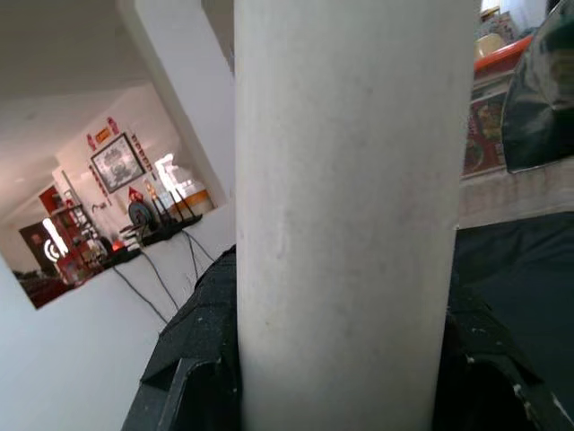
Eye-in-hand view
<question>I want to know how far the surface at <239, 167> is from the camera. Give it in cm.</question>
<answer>About 6.1 cm</answer>
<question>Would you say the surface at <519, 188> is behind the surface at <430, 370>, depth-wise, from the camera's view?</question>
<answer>Yes</answer>
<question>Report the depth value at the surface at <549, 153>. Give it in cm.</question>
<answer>About 83.6 cm</answer>
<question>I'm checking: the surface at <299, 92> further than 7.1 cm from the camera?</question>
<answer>No</answer>
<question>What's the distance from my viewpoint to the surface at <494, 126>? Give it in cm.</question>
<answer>About 90.1 cm</answer>
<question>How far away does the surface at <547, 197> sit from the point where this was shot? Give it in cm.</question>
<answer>About 83.8 cm</answer>
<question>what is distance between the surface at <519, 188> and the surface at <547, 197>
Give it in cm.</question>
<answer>About 5.9 cm</answer>
